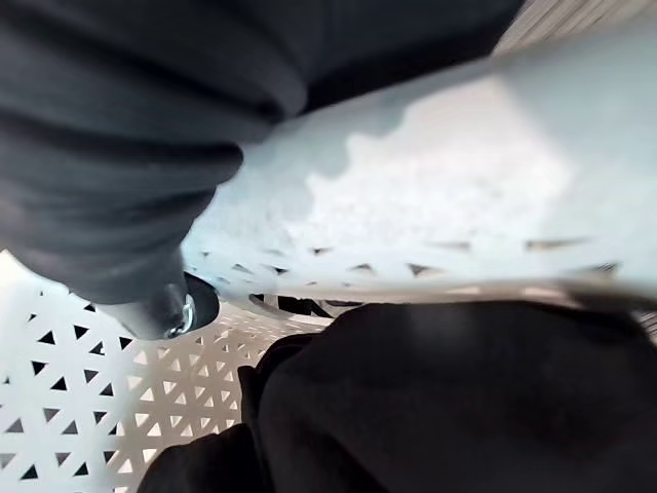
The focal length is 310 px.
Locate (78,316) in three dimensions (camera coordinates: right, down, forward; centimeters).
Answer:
(-10.1, 2.4, 12.7)

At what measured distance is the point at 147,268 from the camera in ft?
0.201

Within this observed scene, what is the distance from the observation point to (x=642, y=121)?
3.8 centimetres

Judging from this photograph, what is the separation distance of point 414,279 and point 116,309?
68mm

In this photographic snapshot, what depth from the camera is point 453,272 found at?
0.218 feet

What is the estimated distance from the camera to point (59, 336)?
0.395 feet

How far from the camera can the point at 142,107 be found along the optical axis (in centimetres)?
3.8

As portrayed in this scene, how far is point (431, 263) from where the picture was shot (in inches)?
2.57

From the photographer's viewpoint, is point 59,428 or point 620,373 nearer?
point 620,373

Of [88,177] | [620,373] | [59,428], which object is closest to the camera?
[88,177]

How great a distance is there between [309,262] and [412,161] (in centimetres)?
3.7

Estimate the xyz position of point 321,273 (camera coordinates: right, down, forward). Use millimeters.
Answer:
(0, 4, 82)

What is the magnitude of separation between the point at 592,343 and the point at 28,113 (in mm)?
103

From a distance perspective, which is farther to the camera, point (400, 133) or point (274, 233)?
point (274, 233)

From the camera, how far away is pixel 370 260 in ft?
0.231

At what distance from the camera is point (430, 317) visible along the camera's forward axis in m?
0.082

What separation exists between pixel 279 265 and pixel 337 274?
16 millimetres

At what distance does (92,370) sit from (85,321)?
0.069 ft

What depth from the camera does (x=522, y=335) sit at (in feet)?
0.231

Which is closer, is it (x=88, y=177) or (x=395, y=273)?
(x=88, y=177)

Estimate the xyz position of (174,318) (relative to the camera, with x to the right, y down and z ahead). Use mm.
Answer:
(-39, 16, 82)

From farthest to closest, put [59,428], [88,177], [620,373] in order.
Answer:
[59,428]
[620,373]
[88,177]
